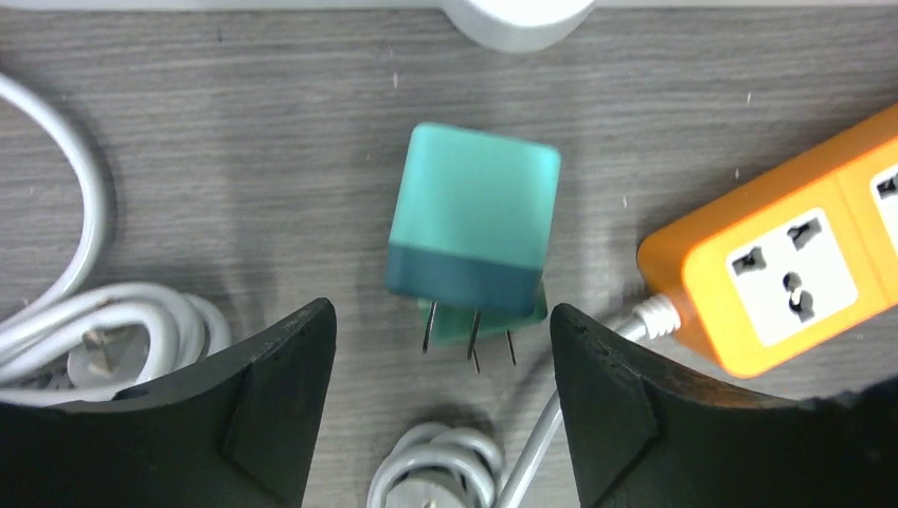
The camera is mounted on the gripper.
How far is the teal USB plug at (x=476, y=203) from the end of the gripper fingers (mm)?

Roughly 47 millimeters.

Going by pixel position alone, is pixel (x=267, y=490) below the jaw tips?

Yes.

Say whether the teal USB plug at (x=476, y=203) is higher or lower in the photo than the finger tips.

Higher.

